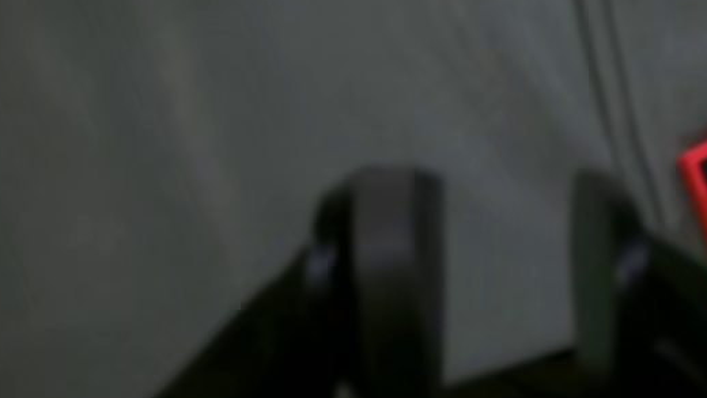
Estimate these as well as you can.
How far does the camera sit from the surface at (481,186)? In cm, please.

20.7 centimeters

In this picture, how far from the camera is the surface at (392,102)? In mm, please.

211 millimeters

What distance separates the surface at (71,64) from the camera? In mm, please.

216 millimeters

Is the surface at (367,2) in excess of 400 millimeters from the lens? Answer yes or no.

no

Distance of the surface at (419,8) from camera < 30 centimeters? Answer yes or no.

yes

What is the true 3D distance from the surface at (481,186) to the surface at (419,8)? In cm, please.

5.2 centimeters

